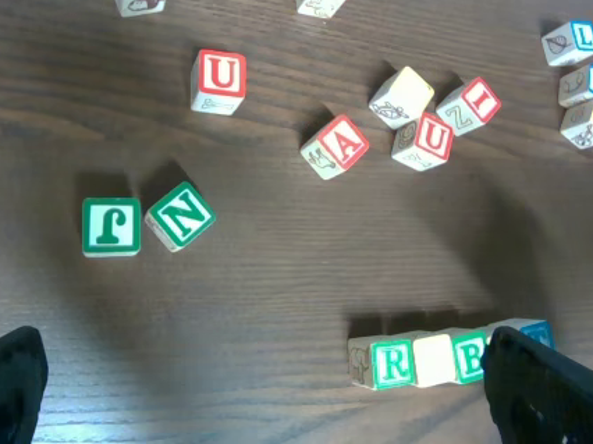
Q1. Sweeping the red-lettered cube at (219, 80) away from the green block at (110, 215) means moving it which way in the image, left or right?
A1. right

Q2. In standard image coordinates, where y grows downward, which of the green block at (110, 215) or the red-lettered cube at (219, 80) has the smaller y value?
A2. the red-lettered cube

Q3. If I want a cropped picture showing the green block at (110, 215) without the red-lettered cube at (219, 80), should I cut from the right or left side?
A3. right

